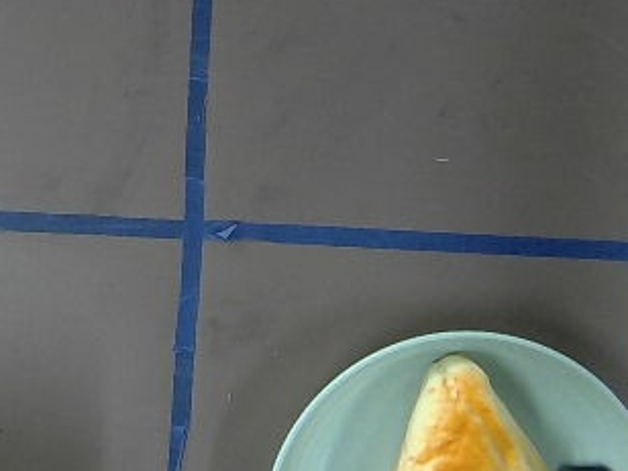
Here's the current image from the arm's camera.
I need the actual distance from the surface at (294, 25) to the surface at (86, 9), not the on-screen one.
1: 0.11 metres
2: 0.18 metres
1

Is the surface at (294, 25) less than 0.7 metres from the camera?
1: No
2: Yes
2

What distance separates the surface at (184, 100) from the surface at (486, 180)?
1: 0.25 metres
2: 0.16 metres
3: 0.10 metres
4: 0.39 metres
2

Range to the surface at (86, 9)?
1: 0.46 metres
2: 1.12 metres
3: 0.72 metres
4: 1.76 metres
1

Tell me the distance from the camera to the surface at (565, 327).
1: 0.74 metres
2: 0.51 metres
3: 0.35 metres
2

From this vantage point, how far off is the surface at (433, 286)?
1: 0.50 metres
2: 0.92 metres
1

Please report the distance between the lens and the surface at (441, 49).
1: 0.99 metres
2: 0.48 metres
2

